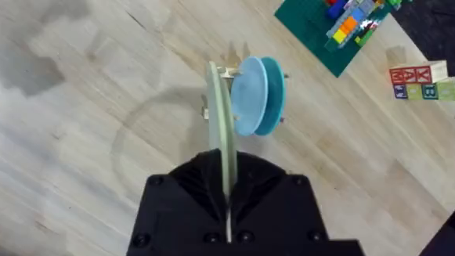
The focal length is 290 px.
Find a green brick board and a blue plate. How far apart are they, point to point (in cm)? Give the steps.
Green brick board: pixel (301, 14), depth ≈ 47.8 cm
Blue plate: pixel (250, 85), depth ≈ 40.7 cm
Difference in the image plane ≈ 16.0 cm
Depth difference = 47.8 - 40.7 = 7.1 cm
Distance = √(difference in the image plane² + depth difference²) = √(16.0² + 7.1²) = 17.5 cm
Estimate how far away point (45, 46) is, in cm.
40.5
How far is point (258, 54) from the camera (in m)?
0.47
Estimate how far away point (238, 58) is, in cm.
46.8
